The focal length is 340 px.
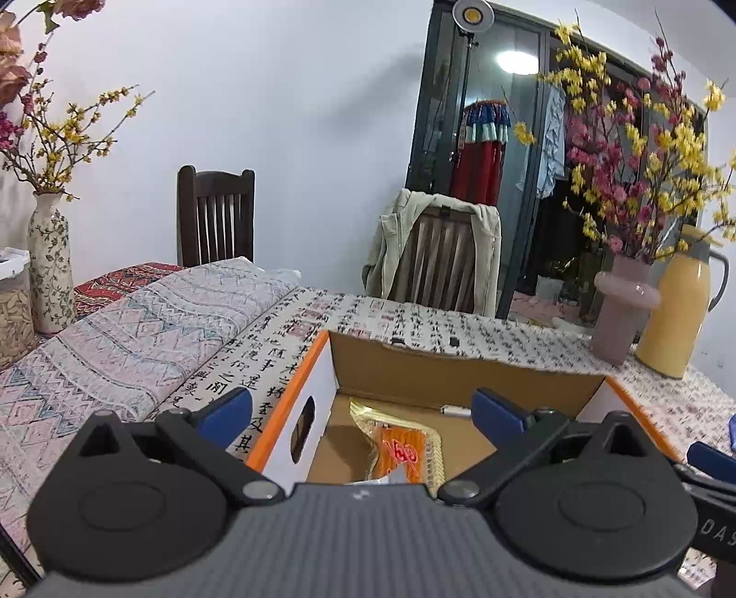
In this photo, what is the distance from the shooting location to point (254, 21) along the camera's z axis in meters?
0.824

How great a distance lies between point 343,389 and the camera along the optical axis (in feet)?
1.161

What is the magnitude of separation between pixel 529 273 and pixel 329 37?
2844 millimetres

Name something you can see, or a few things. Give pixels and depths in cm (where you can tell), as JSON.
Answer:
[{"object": "folded patterned cloth", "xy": [152, 331], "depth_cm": 38.0}, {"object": "open cardboard box", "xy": [465, 373], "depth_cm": 33.3}, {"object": "floral vase", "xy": [48, 262]}]

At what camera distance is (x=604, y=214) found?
1.612 feet

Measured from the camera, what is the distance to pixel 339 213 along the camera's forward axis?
1.834 meters

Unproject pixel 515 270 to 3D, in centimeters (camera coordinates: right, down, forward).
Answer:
(96.6, -22.0, 202.2)

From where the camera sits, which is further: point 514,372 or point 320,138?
point 320,138

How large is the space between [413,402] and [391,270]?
105.9cm

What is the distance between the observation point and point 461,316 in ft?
2.168

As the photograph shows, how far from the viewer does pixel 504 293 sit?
6.814 feet

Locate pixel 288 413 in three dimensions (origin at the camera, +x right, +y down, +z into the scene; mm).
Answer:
(-49, 71, 215)

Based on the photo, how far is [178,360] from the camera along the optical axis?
321 mm

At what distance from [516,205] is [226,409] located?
2.288 m

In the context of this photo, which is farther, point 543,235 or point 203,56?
point 543,235

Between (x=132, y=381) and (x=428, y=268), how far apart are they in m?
1.239

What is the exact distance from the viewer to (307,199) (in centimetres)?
177.1

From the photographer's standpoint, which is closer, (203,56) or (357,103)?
(203,56)
